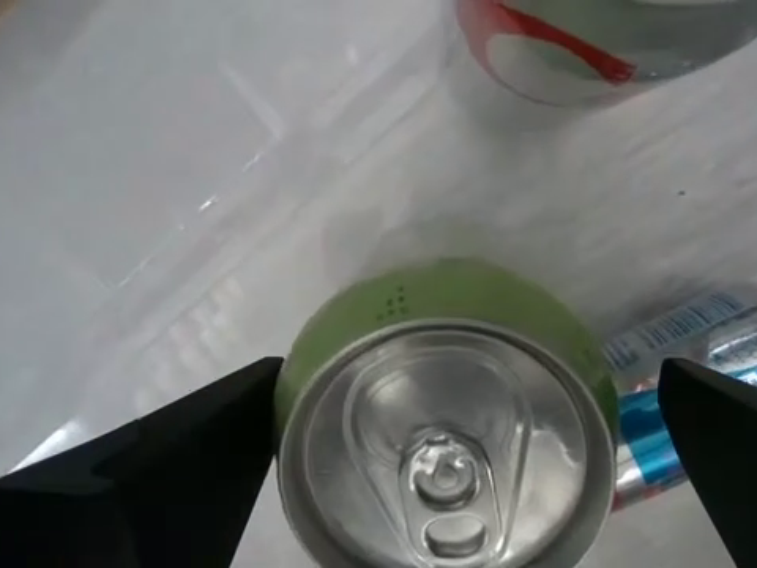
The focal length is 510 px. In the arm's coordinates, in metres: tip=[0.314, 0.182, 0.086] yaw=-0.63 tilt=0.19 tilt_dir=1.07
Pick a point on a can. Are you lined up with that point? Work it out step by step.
Can: pixel (447, 396)
Where the gripper would land: (469, 378)
Gap right in the image ≈ -0.006 m
Gap up in the image ≈ 0.006 m (measured in the arm's xy plane; from this camera angle, the point appears below the landing spot)
Image right, in the arm's axes = (cos(yaw), sin(yaw)) = (cos(-0.63), sin(-0.63)) = (0.808, -0.589)
Image up, in the arm's axes = (-sin(yaw), cos(yaw)) = (0.589, 0.808)
Move = gap right × image right + gap up × image up = -0.006 × (0.808, -0.589) + 0.006 × (0.589, 0.808) = (-0.001, 0.008) m
New position = tip + move = (0.314, 0.182) + (-0.001, 0.008) = (0.313, 0.190) m
Distance to move = √((-0.001)² + 0.008²) = 0.008 m
Lined up (within 0.02 m)? 0.008 < 0.02, so yes
